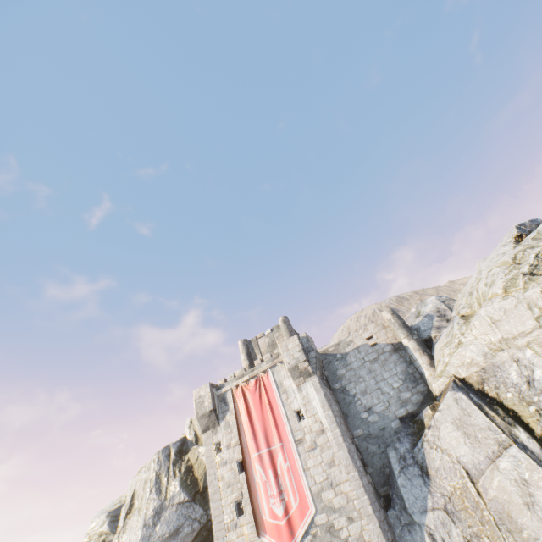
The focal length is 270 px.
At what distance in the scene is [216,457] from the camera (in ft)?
57.2

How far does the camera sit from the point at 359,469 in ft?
47.1

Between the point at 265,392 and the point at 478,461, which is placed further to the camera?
the point at 265,392

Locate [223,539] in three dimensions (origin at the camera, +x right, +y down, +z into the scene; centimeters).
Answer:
(-259, 1477, 1494)

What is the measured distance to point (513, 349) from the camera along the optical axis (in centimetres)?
1326

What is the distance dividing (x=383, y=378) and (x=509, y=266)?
9.85m

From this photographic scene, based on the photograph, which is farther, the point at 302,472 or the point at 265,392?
the point at 265,392

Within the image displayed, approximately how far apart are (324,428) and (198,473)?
10.9m

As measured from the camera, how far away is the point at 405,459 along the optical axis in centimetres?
1497

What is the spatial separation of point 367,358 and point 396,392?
8.81 ft

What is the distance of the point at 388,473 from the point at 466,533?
454 centimetres

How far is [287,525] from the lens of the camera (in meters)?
13.8

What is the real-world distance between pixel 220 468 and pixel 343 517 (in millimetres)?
7685

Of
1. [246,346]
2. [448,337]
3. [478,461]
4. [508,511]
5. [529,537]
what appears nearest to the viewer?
[529,537]

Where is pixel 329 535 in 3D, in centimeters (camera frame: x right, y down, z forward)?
(283, 1273, 1304)

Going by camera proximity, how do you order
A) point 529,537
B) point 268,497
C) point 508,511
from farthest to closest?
1. point 268,497
2. point 508,511
3. point 529,537

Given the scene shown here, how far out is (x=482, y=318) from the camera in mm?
14305

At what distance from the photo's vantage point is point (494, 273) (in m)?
15.5

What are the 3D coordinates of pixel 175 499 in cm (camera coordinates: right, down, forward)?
(-636, 1523, 1808)

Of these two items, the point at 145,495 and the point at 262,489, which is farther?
the point at 145,495

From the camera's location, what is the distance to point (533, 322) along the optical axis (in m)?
12.5

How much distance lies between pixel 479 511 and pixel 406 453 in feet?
13.2

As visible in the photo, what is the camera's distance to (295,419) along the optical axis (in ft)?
53.9
